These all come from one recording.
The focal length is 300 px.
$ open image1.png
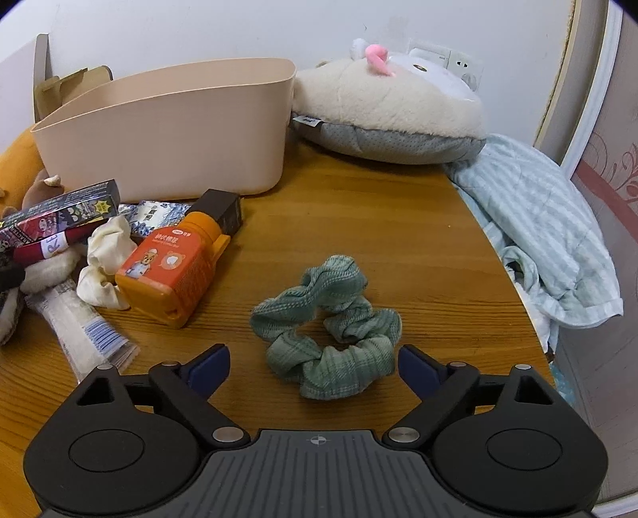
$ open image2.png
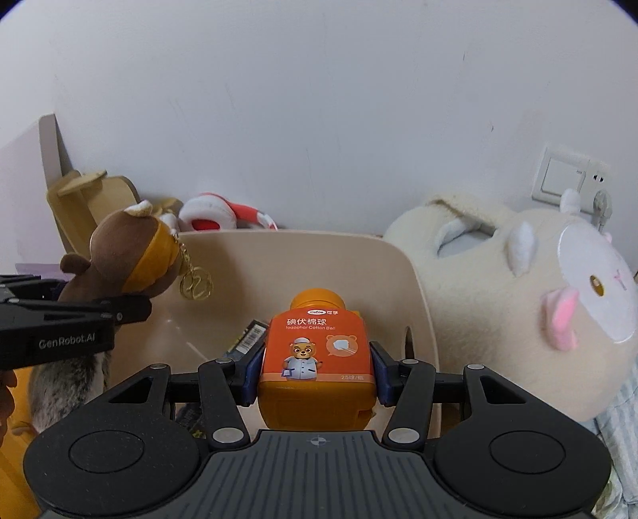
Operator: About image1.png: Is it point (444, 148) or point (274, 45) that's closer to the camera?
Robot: point (444, 148)
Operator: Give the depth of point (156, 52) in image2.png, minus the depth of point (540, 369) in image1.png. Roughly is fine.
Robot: 8cm
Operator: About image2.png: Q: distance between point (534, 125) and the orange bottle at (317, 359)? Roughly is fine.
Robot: 39cm
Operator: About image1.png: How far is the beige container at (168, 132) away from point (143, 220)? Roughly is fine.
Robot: 8cm
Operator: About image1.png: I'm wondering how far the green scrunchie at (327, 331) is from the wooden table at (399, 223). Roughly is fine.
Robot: 14cm
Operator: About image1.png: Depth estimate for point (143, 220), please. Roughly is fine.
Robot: 22cm
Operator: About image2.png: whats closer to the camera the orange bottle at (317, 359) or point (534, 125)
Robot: the orange bottle at (317, 359)
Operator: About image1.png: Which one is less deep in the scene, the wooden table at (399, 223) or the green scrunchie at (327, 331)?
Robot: the green scrunchie
